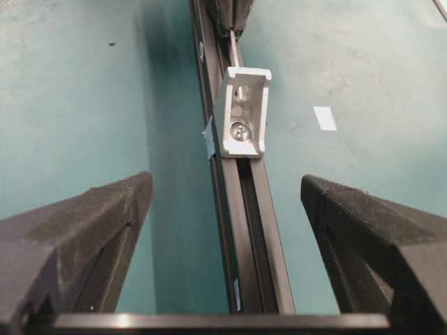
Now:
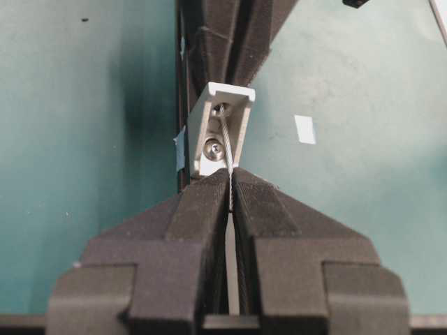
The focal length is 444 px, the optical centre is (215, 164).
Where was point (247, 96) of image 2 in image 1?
[264, 76]
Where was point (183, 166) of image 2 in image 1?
[213, 152]
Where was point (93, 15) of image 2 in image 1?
[118, 38]
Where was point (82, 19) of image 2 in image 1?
[109, 44]
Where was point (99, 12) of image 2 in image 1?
[124, 35]
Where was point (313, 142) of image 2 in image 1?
[335, 128]
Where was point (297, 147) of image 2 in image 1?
[319, 135]
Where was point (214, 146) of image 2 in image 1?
[239, 128]
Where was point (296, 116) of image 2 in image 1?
[315, 107]
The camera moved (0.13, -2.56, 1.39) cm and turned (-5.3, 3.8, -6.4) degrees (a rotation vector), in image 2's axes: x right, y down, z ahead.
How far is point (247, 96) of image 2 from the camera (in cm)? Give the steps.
Match in image 1: (264, 76)
Lens distortion: small
Corrected for the turn = (264, 76) rotated by (5.3, -3.8, 6.4) degrees = (247, 38)
Parallax in y = 38 − 96 = -58 px
Pixels from centre = 38 − 164 = -126 px
Depth = (focal length × move down − pixels from centre × move ahead) / parallax = (444 × (-2.56) − (-126) × 1.39) / (-58) = (-1136.64 − (-175.14)) / (-58) = -961.5 / (-58) = 16.6 cm
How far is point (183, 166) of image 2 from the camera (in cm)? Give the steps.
Match in image 1: (213, 152)
Lens distortion: small
Corrected for the turn = (213, 152) rotated by (5.3, -3.8, 6.4) degrees = (187, 109)
Parallax in y = 109 − 166 = -57 px
Pixels from centre = 109 − 164 = -55 px
Depth = (focal length × move down − pixels from centre × move ahead) / parallax = (444 × (-2.56) − (-55) × 1.39) / (-57) = (-1136.64 − (-76.45)) / (-57) = -1060.19 / (-57) = 18.6 cm
